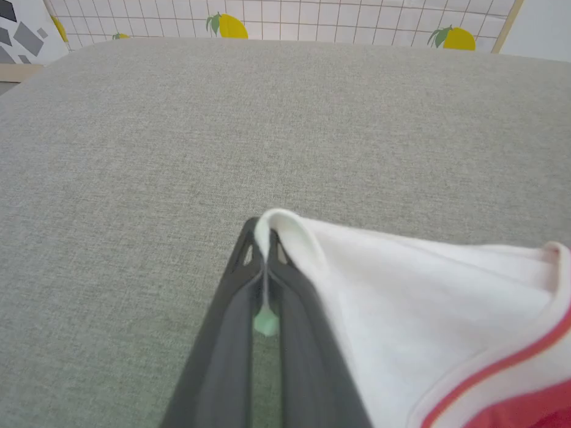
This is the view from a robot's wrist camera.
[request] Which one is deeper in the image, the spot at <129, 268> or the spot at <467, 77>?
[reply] Farther: the spot at <467, 77>
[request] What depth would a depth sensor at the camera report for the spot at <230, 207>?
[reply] Looks like 16.8 cm.
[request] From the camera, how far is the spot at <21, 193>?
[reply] The spot at <21, 193> sits about 17.0 cm away.
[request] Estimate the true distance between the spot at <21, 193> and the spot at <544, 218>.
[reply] That's roughly 30.2 cm.
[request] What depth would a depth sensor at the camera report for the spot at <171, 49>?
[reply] Roughly 32.6 cm from the viewpoint.
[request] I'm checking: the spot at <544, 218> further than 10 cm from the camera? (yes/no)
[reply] Yes
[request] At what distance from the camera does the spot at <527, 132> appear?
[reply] It's about 21.5 cm away.
